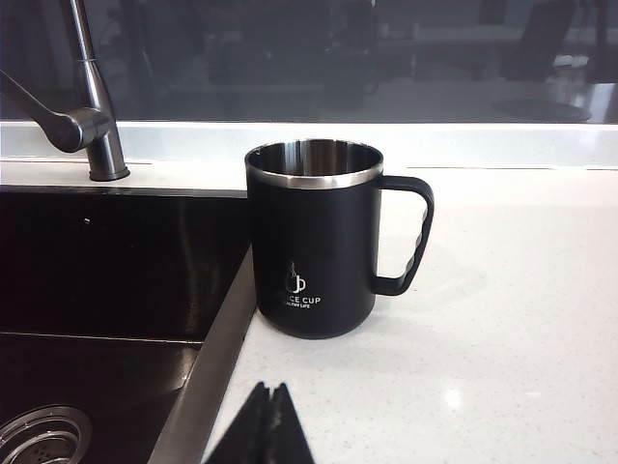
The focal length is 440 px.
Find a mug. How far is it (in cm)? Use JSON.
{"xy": [316, 243], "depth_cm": 24.2}
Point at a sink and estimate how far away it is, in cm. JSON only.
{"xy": [107, 280], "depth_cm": 54.0}
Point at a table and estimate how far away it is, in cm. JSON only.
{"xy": [502, 320], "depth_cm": 29.6}
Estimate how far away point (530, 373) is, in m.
0.25
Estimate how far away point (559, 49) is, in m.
0.55
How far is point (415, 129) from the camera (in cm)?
58.2
